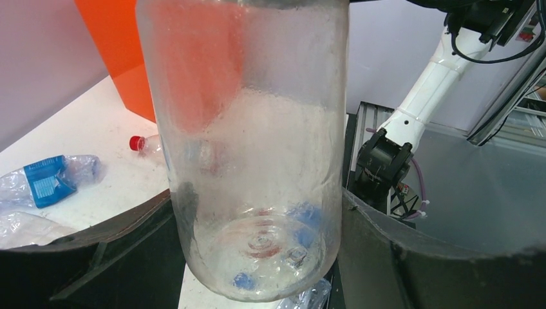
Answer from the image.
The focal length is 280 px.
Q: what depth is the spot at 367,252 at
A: Depth: 9.0 cm.
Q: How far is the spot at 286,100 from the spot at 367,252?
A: My estimate is 5.5 cm.
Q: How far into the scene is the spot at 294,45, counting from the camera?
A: The depth is 8.2 cm.
